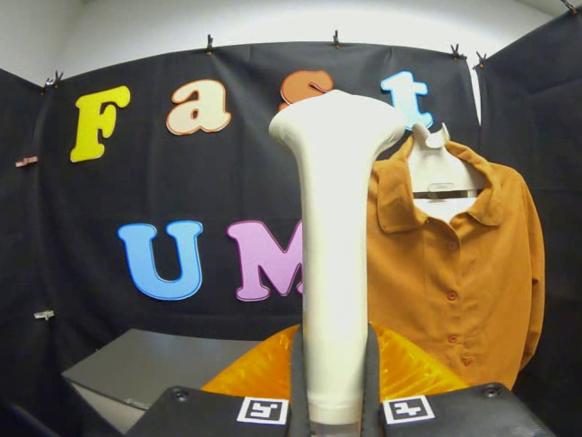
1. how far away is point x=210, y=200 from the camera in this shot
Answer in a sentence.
The estimated depth of point x=210, y=200 from the camera is 0.951 m.
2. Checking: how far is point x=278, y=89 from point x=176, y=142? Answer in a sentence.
Point x=278, y=89 and point x=176, y=142 are 0.417 m apart.
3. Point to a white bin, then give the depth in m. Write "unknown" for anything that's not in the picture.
unknown
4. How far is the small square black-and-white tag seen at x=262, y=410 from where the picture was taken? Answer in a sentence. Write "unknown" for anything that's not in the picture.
Measured from the camera, the small square black-and-white tag seen at x=262, y=410 is 0.066 m away.
